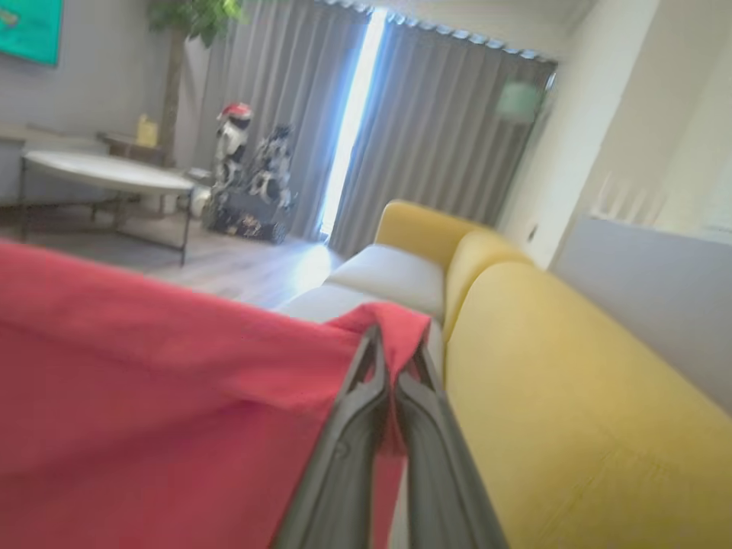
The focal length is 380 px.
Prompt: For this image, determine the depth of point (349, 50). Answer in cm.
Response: 341.4

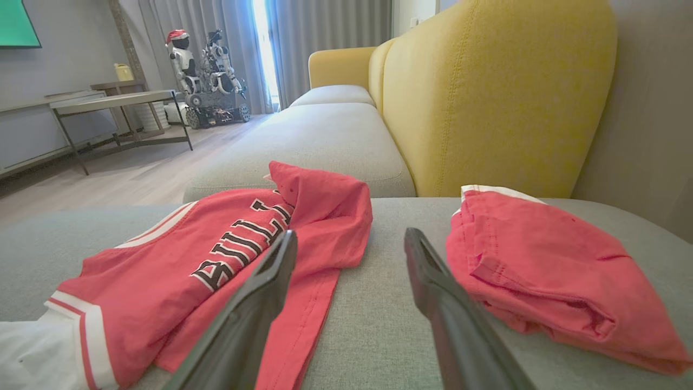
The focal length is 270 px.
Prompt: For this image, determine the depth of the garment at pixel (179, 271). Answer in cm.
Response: 23.3

